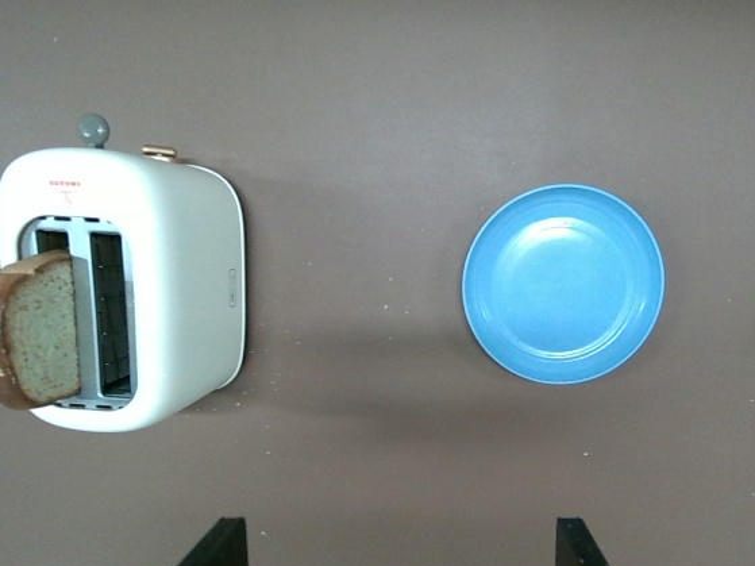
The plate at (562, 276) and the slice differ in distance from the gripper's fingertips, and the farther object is the plate.
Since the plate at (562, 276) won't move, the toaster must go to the right in the image to meet it.
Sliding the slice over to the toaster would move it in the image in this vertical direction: up.
